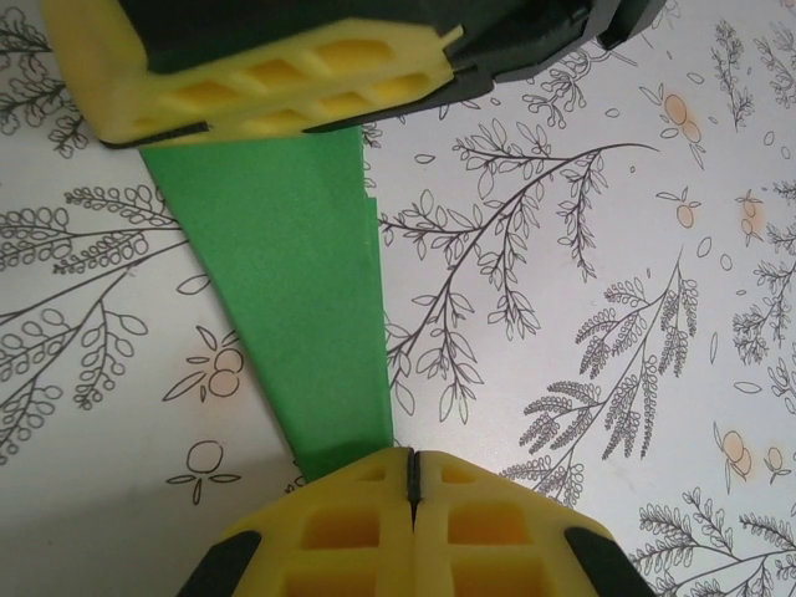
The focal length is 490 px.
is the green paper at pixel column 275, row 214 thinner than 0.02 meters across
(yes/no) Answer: No
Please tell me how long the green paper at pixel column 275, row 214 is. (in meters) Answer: Approximately 0.063 meters
